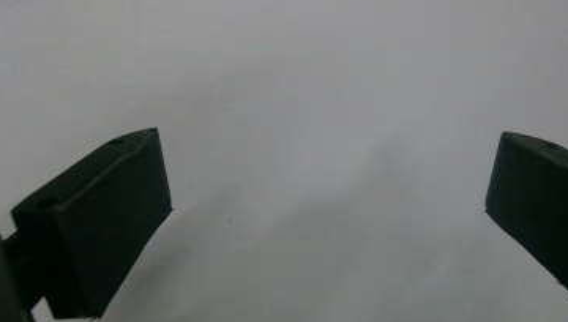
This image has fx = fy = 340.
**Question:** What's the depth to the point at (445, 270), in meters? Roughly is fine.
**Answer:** Around 0.12 m.

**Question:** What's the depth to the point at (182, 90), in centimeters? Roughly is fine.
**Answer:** It's 14 cm away.

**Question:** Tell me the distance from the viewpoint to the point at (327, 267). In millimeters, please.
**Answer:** Close to 115 mm.

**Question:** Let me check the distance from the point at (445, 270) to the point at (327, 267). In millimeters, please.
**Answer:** Roughly 43 mm in a straight line.

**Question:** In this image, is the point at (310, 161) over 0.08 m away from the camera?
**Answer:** yes

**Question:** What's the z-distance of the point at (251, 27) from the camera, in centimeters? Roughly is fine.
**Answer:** 16 cm, roughly.

